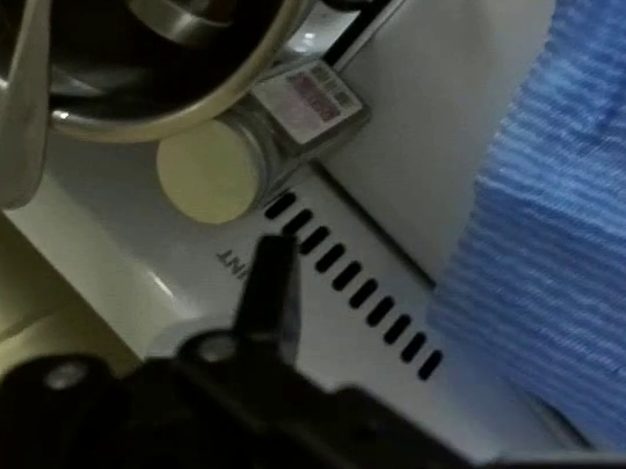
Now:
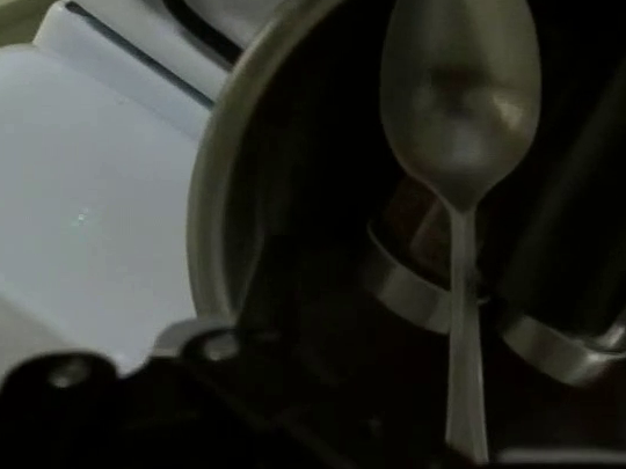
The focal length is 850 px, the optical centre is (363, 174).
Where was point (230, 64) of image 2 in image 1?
out of view
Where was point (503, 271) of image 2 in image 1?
out of view
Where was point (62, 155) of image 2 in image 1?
out of view
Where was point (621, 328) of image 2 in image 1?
out of view
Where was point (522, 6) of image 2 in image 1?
out of view
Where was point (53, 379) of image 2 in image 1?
on the gripper
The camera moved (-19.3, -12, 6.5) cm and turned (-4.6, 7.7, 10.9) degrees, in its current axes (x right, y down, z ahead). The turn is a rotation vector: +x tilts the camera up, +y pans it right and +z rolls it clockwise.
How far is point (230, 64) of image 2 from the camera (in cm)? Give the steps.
Same point in image 1: out of view, so can't triangulate
Depth by eye ≈ 31.0 cm
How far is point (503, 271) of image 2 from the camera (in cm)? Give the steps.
Same point in image 1: out of view, so can't triangulate
Depth by eye ≈ 20.9 cm
